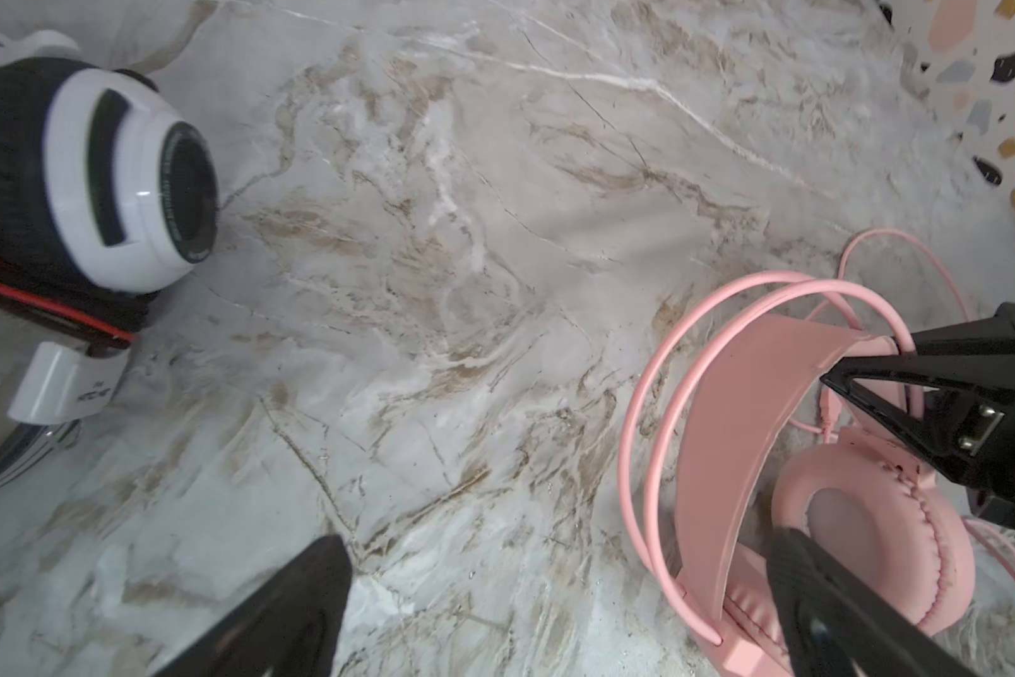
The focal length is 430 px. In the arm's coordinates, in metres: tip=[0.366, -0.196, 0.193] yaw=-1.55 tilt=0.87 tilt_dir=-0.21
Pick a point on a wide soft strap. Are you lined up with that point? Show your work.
Wide soft strap: pixel (755, 383)
Going straight down, the gripper lands at: (479, 522)
Gap right in the image ≈ 0.117 m
Gap up in the image ≈ 0.060 m
Image right, in the arm's axes = (cos(yaw), sin(yaw)) = (cos(-1.55), sin(-1.55)) = (0.021, -1.000)
Image up, in the arm's axes = (-sin(yaw), cos(yaw)) = (1.000, 0.021)
Move = gap right * image right + gap up * image up = 0.117 * (0.021, -1.000) + 0.060 * (1.000, 0.021) = (0.062, -0.116) m
New position = tip + move = (0.366, -0.196) + (0.062, -0.116) = (0.428, -0.312) m
Length of the move = sqrt(0.062^2 + (-0.116)^2) = 0.132 m
Lined up (within 0.02 m)? 0.132 >= 0.02, so no
